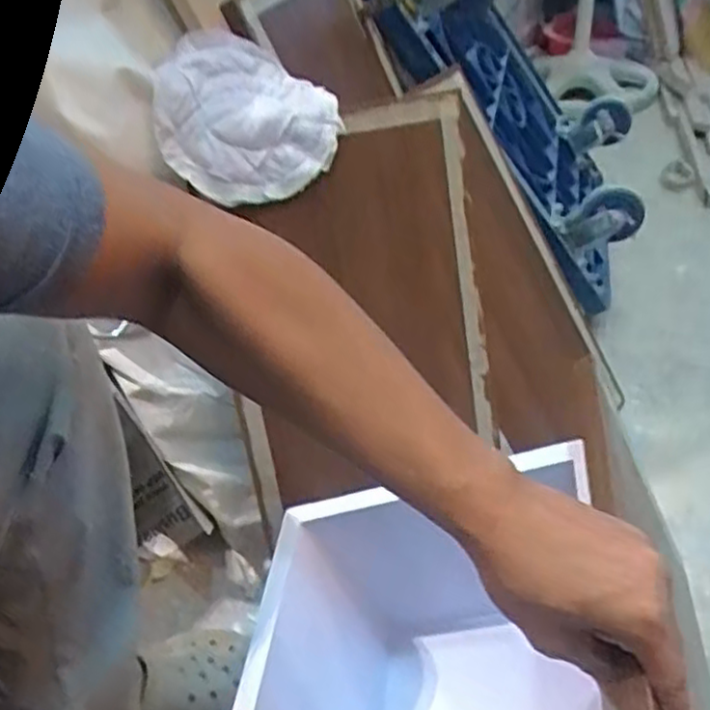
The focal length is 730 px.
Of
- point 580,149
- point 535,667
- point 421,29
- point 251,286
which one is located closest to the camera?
point 251,286

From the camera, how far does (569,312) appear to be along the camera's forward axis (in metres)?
1.031

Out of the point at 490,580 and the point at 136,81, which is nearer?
the point at 490,580

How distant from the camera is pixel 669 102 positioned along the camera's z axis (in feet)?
7.198

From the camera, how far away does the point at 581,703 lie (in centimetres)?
64.5

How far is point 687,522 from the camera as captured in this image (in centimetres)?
92.8

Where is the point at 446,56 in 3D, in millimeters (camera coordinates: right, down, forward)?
(127, -416, 1013)

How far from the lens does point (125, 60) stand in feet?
2.037

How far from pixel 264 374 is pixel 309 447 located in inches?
17.36

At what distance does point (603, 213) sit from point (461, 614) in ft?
2.227

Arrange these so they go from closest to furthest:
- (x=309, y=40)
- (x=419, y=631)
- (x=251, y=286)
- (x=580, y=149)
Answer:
(x=251, y=286) → (x=419, y=631) → (x=309, y=40) → (x=580, y=149)

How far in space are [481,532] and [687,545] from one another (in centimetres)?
61.4

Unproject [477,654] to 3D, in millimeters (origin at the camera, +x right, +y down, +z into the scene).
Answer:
(126, 306, 742)

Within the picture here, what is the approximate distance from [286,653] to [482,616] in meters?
0.217

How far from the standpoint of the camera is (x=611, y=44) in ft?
8.255

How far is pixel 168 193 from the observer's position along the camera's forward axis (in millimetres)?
380

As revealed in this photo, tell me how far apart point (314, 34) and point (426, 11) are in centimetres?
20.1

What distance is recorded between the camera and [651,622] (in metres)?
0.366

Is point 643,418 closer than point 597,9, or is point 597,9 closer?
point 643,418

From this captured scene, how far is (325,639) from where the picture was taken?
712 millimetres

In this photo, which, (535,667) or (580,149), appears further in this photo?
(580,149)

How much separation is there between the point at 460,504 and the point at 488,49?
100.2 centimetres

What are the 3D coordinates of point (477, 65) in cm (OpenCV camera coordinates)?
(19.3, -45.4, 113.9)
